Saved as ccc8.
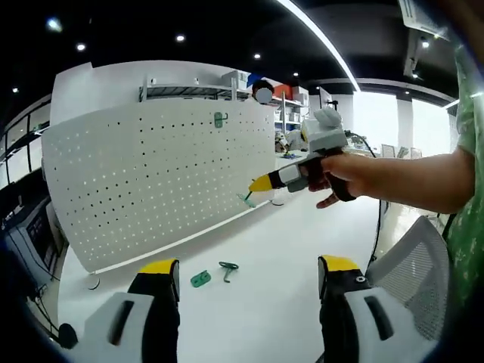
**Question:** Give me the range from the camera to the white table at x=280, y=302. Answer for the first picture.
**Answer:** The white table at x=280, y=302 sits about 0.23 meters away.

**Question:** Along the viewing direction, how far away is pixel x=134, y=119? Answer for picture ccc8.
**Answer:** Roughly 0.26 meters from the viewpoint.

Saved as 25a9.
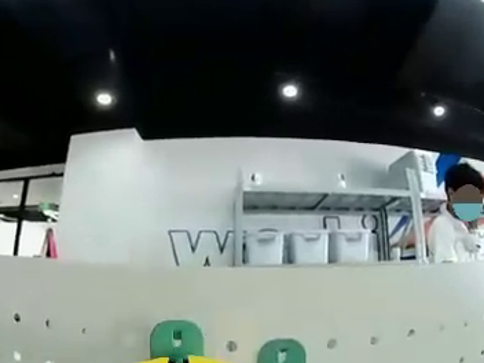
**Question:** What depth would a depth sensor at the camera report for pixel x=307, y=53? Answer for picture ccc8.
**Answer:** Depth: 2.54 meters.

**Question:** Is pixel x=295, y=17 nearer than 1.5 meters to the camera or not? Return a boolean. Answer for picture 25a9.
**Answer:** False

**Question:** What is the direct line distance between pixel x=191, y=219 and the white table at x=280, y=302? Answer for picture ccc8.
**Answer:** Roughly 0.31 meters.

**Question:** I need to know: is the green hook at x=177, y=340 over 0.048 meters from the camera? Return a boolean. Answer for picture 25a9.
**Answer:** True

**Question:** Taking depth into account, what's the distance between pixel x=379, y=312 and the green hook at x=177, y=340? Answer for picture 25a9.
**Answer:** roughly 0.11 meters

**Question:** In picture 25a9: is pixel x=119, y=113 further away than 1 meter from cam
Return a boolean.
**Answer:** True

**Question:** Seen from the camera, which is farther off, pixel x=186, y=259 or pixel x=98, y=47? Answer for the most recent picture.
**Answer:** My answer is pixel x=186, y=259.

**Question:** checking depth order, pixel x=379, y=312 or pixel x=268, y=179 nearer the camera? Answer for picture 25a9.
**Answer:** Pixel x=379, y=312 is closer.

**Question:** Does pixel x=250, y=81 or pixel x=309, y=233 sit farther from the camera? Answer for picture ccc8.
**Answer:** Pixel x=250, y=81 sits farther back.

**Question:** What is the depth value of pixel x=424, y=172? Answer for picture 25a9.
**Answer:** The depth is 2.32 meters.

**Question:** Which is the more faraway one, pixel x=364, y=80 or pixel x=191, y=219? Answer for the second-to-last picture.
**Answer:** Pixel x=364, y=80 is further away.

